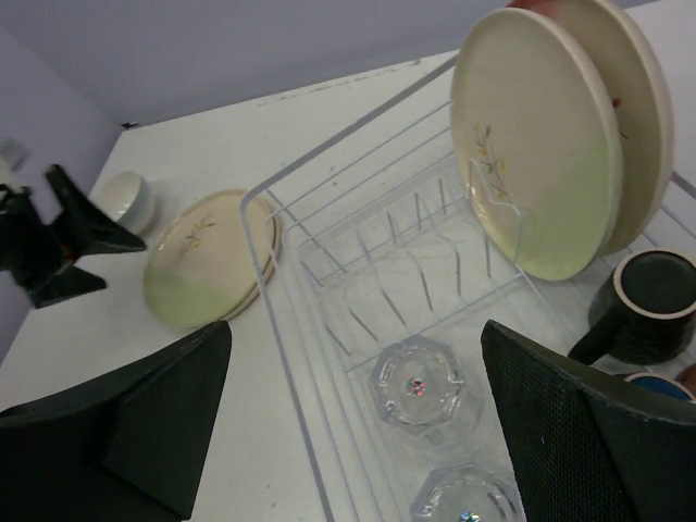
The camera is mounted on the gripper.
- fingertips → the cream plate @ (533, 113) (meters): 0.248
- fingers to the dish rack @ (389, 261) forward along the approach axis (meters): 0.225
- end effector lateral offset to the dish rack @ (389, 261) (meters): 0.037 right
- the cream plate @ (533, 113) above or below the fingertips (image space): above
